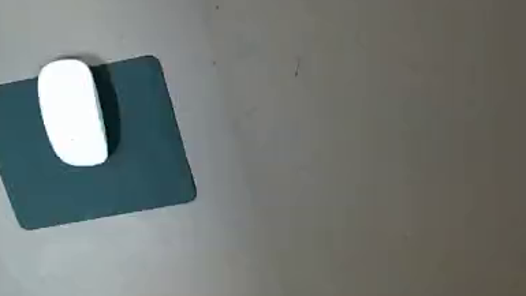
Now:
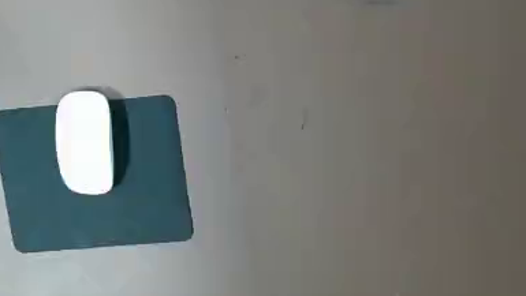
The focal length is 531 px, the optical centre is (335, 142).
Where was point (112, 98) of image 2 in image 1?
[94, 65]
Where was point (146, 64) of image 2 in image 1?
[124, 25]
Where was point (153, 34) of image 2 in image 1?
out of view
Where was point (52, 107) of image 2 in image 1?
[33, 80]
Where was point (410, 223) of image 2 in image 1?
[416, 164]
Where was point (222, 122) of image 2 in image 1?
[211, 78]
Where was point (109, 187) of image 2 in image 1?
[105, 157]
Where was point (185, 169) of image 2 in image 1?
[179, 131]
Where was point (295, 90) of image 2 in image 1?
[284, 38]
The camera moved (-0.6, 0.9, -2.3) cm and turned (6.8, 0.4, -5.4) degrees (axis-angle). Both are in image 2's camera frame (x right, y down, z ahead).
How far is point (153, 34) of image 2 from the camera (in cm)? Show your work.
In image 1: out of view, so can't triangulate
Depth ≈ 56.3 cm
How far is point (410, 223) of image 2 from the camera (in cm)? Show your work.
In image 1: (416, 164)
Lens distortion: small
With the camera's turn undone = (416, 164) rotated by (-6.8, -0.4, 5.4) degrees = (408, 235)
Disparity in y = 235 - 223 = 12 px
Pixels from centre = 235 - 142 = 93 px
Depth = (focal length × move down - pixels from centre × move ahead) / disparity = (531 × 0.9 - 93 × (-2.3)) / 12 = (477.9 - (-213.9)) / 12 = 691.8 / 12 = 57.6 cm
